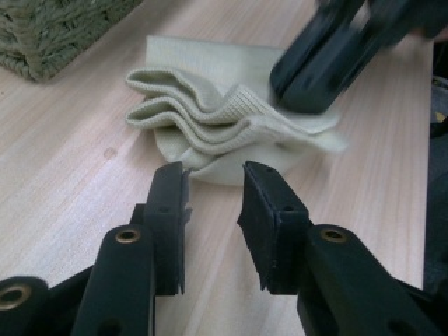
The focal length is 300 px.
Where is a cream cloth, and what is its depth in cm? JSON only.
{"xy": [214, 121], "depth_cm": 10.5}
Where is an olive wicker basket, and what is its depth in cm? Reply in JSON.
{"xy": [28, 34], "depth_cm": 12.8}
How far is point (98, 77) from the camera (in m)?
0.16
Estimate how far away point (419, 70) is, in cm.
22.0
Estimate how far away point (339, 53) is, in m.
0.12
